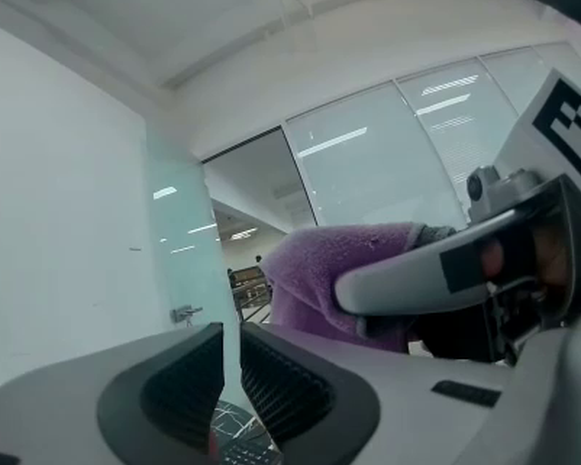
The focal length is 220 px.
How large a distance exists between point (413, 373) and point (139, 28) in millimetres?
2616

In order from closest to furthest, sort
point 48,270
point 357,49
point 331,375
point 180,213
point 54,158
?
1. point 331,375
2. point 48,270
3. point 54,158
4. point 180,213
5. point 357,49

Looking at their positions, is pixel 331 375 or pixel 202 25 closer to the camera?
pixel 331 375

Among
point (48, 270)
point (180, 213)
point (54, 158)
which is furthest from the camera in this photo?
point (180, 213)

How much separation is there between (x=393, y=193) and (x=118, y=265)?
1936mm

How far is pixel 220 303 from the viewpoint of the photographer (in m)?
1.594

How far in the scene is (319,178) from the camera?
1815 mm

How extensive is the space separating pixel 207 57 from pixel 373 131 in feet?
5.910

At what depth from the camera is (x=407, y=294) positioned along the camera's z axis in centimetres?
10.9

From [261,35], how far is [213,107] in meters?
0.933

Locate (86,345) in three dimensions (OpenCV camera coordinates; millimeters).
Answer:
(-772, 478, 571)

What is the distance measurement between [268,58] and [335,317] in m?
2.447

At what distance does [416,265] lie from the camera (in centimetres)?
10.6

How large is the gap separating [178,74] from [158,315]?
2386 millimetres

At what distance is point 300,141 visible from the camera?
72.42 inches

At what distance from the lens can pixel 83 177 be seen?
732 millimetres

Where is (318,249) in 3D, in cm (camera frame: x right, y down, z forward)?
(1.8, 1.1, 14.3)

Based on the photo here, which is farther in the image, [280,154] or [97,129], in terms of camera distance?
[280,154]

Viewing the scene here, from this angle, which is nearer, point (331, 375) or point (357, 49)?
point (331, 375)

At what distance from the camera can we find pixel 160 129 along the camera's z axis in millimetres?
1526

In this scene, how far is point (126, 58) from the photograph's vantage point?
4.279 feet

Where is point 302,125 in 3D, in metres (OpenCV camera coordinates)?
(0.132, -0.936, 1.835)

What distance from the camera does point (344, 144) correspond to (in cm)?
178.9
